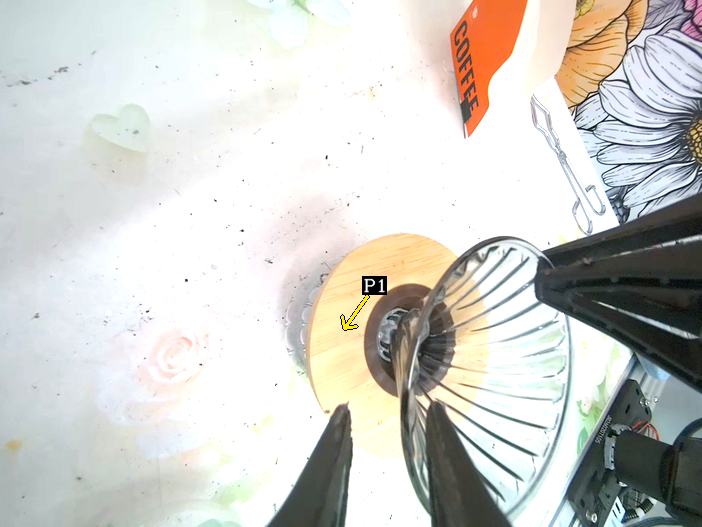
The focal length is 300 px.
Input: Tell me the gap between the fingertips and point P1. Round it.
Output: about 7 centimetres
